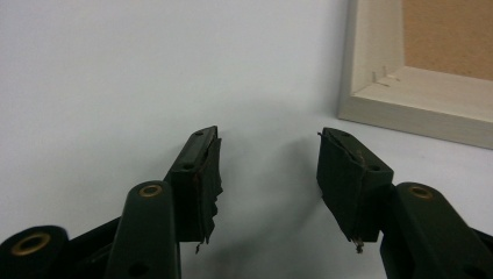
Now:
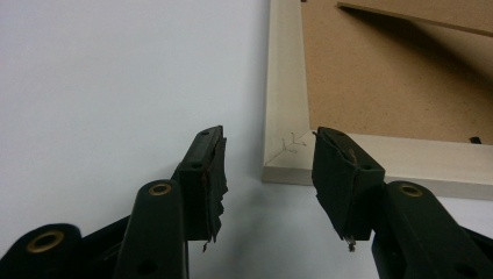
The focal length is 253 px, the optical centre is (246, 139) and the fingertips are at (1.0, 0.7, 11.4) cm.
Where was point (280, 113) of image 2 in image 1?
[371, 46]
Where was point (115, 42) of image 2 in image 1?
out of view
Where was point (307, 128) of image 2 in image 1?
[401, 63]
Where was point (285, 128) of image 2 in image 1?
[376, 61]
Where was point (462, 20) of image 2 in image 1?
out of view
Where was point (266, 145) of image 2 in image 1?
[355, 76]
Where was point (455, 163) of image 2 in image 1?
out of view
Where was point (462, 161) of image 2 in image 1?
out of view
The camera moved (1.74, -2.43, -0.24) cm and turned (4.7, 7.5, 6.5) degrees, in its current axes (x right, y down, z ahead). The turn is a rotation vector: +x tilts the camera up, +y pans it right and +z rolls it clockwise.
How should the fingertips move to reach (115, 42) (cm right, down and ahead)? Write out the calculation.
In image 1: out of view, so can't triangulate
Depth: about 18.6 cm
Right of the camera = (x - centre x) * depth / focal length = (115 - 246) * 18.6 / 253 = -9.6 cm
Down from the camera = (y - centre y) * depth / focal length = (42 - 139) * 18.6 / 253 = -7.1 cm
From the fingertips = (right, down, depth) - fingertips = (-9.6, -7.1, 18.6) - (1.0, 0.7, 11.4) = (-10.6, -7.8, 7.2) cm
If I closed now, would that point be between the fingertips? no
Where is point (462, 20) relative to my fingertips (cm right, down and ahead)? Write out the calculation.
In image 1: out of view, so can't triangulate
Depth: about 14.7 cm
Right of the camera = (x - centre x) * depth / focal length = (462 - 246) * 14.7 / 253 = 12.6 cm
Down from the camera = (y - centre y) * depth / focal length = (20 - 139) * 14.7 / 253 = -6.9 cm
From the fingertips = (right, down, depth) - fingertips = (12.6, -6.9, 14.7) - (1.0, 0.7, 11.4) = (11.6, -7.6, 3.3) cm
If I closed now, would that point be between the fingertips? no
